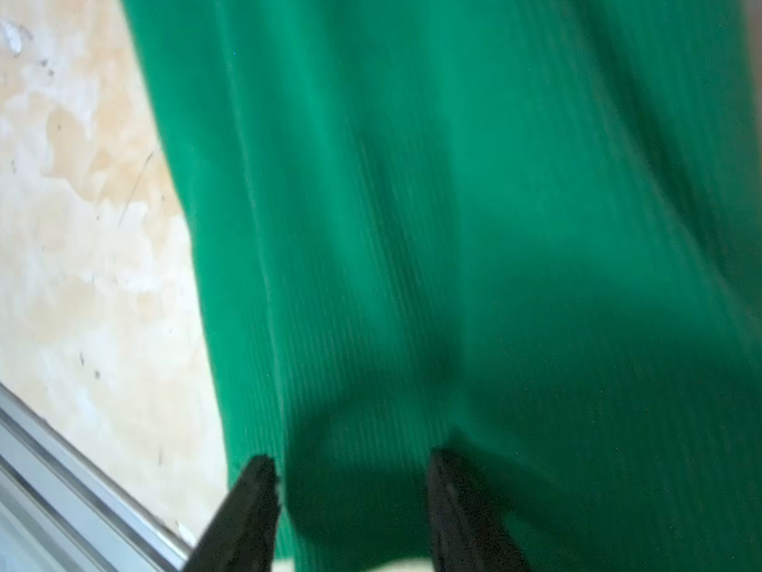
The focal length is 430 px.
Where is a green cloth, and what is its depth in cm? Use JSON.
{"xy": [444, 51], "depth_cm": 8.3}
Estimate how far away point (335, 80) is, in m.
0.09
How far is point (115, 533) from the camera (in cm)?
18.8
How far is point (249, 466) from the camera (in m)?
0.09
